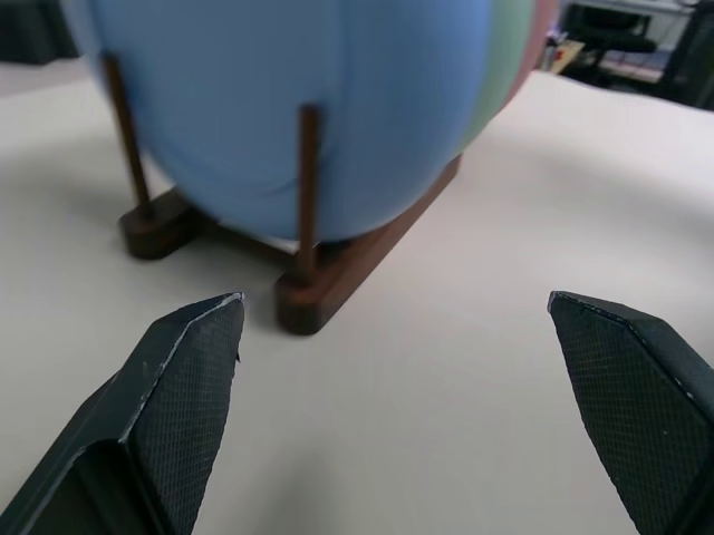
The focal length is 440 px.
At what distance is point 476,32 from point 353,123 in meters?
0.05

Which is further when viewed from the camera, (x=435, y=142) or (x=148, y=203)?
(x=148, y=203)

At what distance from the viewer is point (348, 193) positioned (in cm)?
16.7

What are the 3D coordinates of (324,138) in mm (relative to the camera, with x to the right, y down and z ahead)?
(-11, -45, 152)

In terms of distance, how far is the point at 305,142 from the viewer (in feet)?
0.49

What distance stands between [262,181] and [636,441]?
0.498ft

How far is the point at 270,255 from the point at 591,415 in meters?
0.17

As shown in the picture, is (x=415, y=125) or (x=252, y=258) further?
(x=252, y=258)

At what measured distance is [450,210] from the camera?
293 mm

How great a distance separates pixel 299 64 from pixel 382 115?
0.03m

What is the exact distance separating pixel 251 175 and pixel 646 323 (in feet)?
0.49

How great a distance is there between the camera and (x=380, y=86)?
138mm

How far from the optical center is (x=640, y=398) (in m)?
0.07

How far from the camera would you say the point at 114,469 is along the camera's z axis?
0.184 ft

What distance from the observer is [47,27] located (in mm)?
444

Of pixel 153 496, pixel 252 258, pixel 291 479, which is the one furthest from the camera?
pixel 252 258

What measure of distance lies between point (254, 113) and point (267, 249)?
0.08 meters

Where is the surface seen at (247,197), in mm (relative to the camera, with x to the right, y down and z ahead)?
(-47, -31, 192)

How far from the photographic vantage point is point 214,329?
0.274ft

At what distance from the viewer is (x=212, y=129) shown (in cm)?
17.6

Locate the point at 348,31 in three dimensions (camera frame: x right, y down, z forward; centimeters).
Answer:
(-0.2, -7.0, 12.9)

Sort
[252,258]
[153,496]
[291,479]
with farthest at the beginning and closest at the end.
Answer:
[252,258], [291,479], [153,496]
